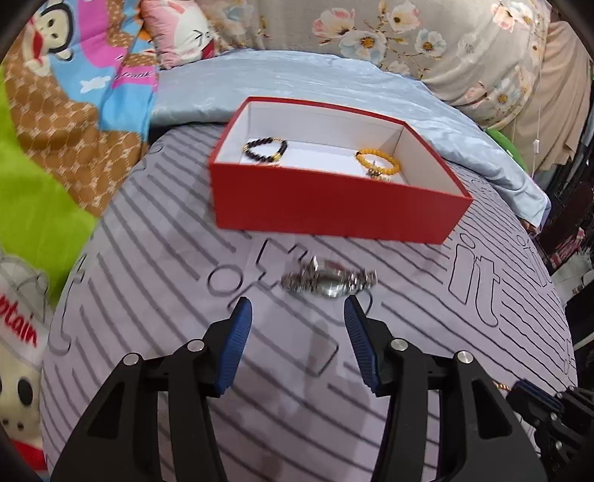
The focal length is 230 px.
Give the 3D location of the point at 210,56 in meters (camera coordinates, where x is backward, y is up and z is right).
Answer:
(-0.676, 0.759, -0.354)

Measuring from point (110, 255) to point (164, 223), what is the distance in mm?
59

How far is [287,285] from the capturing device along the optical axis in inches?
6.49

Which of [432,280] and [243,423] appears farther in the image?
[432,280]

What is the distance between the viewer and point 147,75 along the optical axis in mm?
314

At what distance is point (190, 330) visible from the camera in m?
0.131

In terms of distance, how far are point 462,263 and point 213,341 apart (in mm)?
243

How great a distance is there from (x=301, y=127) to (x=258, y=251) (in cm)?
20.3

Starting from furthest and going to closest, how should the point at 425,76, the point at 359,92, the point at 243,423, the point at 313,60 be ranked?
the point at 425,76
the point at 313,60
the point at 359,92
the point at 243,423

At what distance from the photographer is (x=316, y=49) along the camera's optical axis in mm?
791

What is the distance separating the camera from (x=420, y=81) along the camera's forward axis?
0.847m

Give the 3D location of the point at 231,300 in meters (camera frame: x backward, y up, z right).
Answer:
(-0.151, -0.040, -0.044)

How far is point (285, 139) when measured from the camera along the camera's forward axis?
0.305 metres

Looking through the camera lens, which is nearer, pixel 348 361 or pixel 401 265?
pixel 348 361

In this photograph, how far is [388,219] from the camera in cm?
18.4

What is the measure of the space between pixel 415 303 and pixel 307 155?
0.218m

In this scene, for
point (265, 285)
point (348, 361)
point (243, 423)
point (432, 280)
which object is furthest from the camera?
point (432, 280)

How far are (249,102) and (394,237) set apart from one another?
0.242m

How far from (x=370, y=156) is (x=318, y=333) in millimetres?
265

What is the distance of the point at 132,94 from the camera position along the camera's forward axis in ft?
0.872

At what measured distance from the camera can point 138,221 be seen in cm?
17.7

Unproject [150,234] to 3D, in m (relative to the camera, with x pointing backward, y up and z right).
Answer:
(-0.171, 0.005, -0.126)
